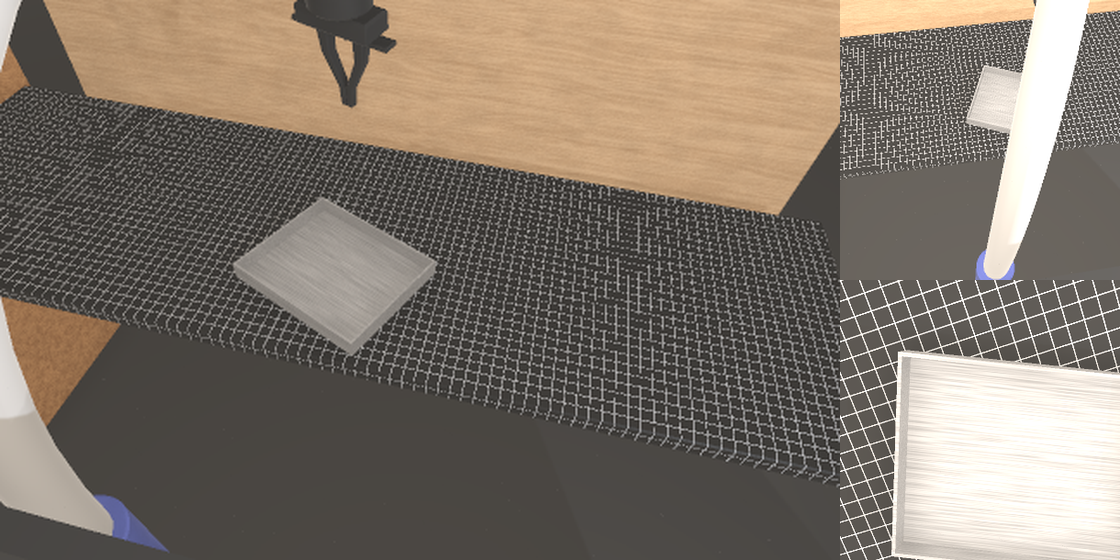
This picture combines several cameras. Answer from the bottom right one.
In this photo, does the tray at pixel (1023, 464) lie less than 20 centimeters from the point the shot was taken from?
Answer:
no
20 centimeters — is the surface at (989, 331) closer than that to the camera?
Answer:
no
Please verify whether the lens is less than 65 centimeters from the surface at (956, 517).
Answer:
yes
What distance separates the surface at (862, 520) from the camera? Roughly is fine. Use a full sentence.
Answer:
The distance between the camera and the surface at (862, 520) comes out to 51 centimeters.
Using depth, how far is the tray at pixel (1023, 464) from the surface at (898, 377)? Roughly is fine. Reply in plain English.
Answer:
Straight-line distance, the tray at pixel (1023, 464) to the surface at (898, 377): 14 centimeters.
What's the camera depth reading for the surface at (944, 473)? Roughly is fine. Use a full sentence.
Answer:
The range from the camera to the surface at (944, 473) is 48 centimeters.
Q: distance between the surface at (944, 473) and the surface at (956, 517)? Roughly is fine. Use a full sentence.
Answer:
Taking depth into account, the surface at (944, 473) and the surface at (956, 517) are 5 centimeters apart.
